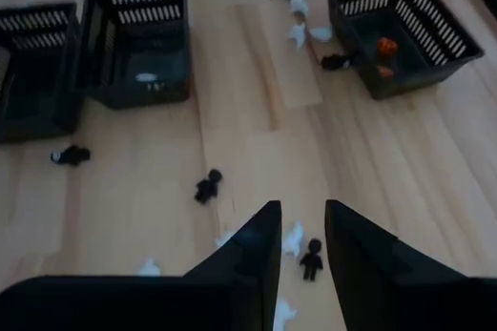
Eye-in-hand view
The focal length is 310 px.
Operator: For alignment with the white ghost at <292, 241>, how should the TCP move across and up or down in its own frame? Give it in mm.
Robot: 8 mm to the right, then 106 mm down
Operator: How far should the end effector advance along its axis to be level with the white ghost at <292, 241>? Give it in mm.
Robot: approximately 133 mm
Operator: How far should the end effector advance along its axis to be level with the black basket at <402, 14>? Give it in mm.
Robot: approximately 331 mm
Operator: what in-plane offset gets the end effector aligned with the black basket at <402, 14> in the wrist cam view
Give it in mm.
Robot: 153 mm to the right, then 90 mm up
